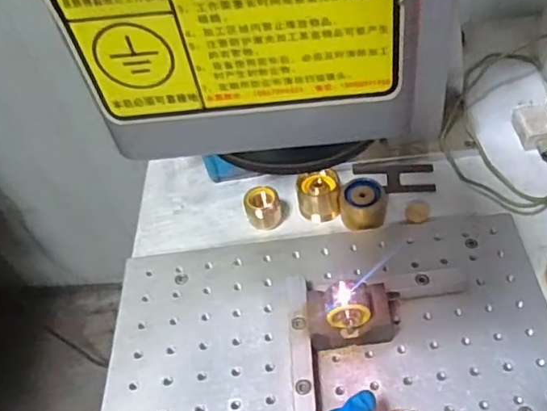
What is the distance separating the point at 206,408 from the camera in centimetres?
40.6

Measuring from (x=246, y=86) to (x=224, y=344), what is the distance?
30.5 cm

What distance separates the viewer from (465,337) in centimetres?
40.8

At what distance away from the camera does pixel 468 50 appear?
0.657m

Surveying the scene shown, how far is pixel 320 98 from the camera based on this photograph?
0.168 meters

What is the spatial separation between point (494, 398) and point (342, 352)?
0.115 m

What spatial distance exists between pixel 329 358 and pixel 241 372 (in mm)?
65

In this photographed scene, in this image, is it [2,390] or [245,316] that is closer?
[245,316]

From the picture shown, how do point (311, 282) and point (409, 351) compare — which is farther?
point (311, 282)

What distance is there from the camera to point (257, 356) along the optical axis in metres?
0.424

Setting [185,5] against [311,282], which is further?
[311,282]

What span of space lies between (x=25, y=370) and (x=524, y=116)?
1.113m

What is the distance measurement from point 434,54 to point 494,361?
0.259 meters

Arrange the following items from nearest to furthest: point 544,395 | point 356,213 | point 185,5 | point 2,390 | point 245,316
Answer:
point 185,5 → point 544,395 → point 245,316 → point 356,213 → point 2,390

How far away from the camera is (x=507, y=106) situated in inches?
22.43

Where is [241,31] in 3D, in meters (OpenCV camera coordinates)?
(-0.008, -0.046, 0.152)

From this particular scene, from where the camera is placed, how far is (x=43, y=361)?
126.8cm

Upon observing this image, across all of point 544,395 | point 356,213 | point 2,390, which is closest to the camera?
point 544,395

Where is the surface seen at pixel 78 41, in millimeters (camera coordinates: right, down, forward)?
(-49, -43, 156)

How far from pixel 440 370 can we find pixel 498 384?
42 mm

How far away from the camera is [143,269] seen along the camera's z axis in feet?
1.615

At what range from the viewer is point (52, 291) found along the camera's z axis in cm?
130.0

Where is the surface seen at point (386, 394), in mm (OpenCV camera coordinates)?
(82, 135, 391)
